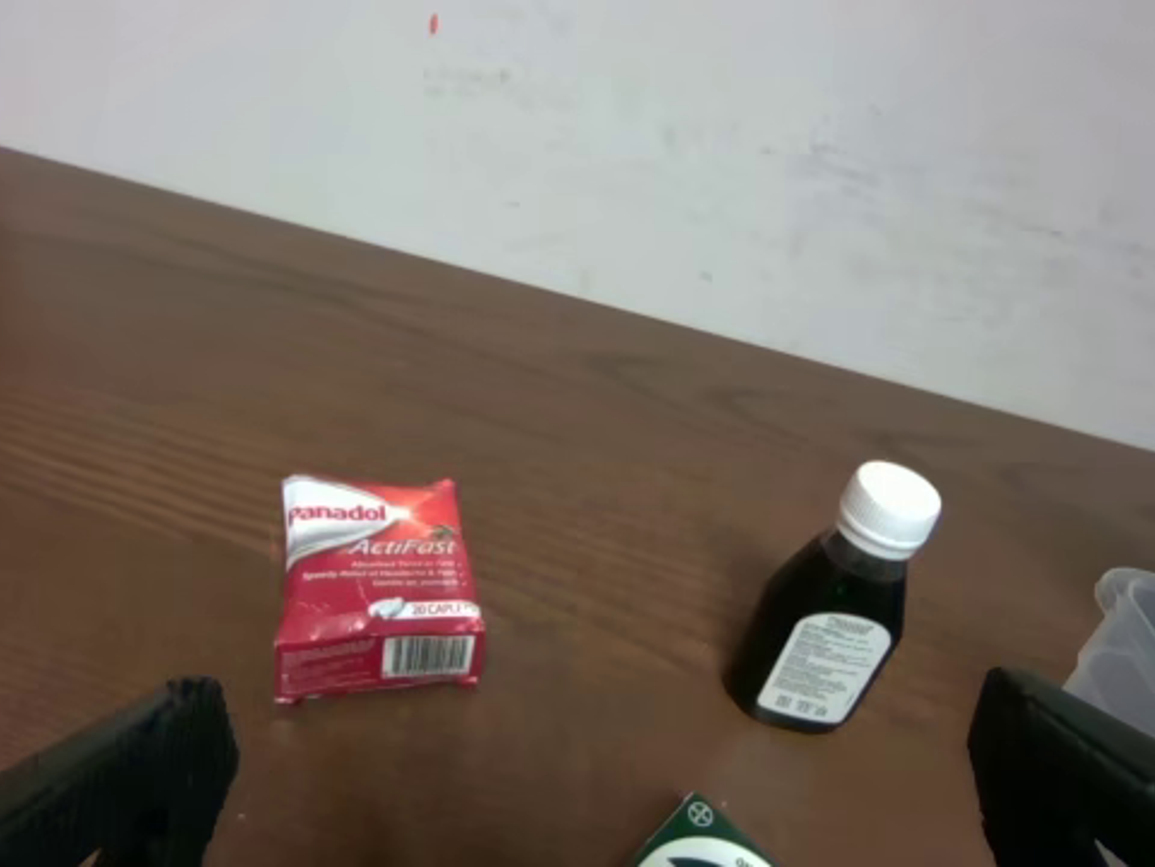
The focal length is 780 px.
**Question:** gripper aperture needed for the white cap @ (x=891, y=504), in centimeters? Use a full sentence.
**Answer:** The width of the white cap @ (x=891, y=504) is 3.0 cm.

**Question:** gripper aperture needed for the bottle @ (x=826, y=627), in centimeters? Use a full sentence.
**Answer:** The width of the bottle @ (x=826, y=627) is 4.6 cm.

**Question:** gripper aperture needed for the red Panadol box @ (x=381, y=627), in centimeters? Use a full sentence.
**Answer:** The width of the red Panadol box @ (x=381, y=627) is 6.4 cm.

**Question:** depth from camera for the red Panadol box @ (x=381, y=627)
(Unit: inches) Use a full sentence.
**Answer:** In this image, the depth of the red Panadol box @ (x=381, y=627) is roughly 10.4 in.

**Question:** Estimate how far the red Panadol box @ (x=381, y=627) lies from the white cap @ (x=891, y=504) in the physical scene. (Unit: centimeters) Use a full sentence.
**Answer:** Between the white cap @ (x=891, y=504) and the red Panadol box @ (x=381, y=627), the distance is 17.5 cm.

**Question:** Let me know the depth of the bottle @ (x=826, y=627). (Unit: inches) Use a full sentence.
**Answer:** The bottle @ (x=826, y=627) lies at roughly 10.9 in from the camera.

